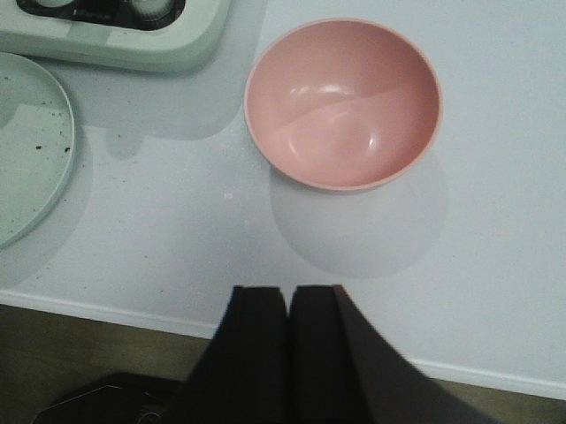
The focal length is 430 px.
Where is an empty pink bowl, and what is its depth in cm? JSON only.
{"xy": [345, 102], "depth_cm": 35.0}
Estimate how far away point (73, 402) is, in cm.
93.3
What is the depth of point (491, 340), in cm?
29.9
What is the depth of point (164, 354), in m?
1.061
